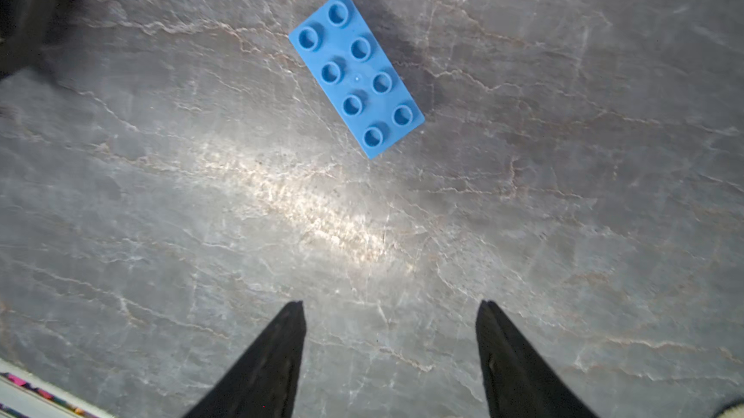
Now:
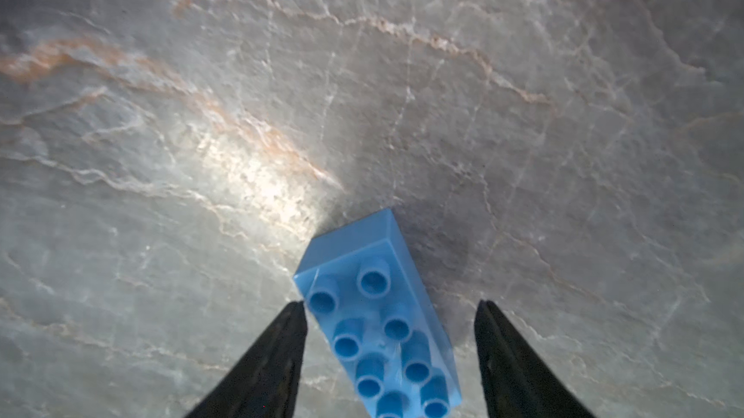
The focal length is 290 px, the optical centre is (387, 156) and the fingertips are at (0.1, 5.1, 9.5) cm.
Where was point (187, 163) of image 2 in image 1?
[213, 1]
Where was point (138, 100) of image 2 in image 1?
out of view
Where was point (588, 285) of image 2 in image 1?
[511, 32]
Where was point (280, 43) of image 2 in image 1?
out of view
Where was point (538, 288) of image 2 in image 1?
[474, 44]
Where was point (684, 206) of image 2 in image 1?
out of view
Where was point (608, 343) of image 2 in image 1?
[543, 82]
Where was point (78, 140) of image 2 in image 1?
[144, 1]
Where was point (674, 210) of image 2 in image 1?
out of view
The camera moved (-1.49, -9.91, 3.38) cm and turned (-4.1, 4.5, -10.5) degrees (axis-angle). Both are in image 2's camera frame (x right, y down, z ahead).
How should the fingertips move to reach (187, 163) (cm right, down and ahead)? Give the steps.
Same point in image 1: (213, 1)
Lens distortion: small
With the camera's turn undone = (213, 1) rotated by (4.1, -4.5, 10.5) degrees = (208, -70)
Disparity in y = -70 - 163 = -233 px
Pixels from centre = -70 - 156 = -226 px
Depth = (focal length · move down - pixels from centre · move ahead) / disparity = (290 · (-9.91) - (-226) · 3.38) / (-233) = (-2873.9 - (-763.88)) / (-233) = -2110.02 / (-233) = 9.1 cm
Right of the camera = (x - centre x) · depth / focal length = (187 - 387) · 9.1 / 290 = -6.3 cm
Down from the camera = (y - centre y) · depth / focal length = (163 - 156) · 9.1 / 290 = 0.2 cm
Offset = (right, down, depth) - fingertips = (-6.3, 0.2, 9.1) - (0.1, 5.1, 9.5) = (-6.4, -4.9, -0.4) cm
Between the fingers? no
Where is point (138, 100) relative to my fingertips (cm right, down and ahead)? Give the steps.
Same point in image 1: out of view, so can't triangulate
Depth by eye ≈ 9.1 cm
Right of the camera ≈ -7.9 cm
Down from the camera ≈ -1.6 cm
Offset = (right, down, depth) - fingertips = (-7.9, -1.6, 9.1) - (0.1, 5.1, 9.5) = (-8.0, -6.7, -0.4) cm
Between the fingers? no
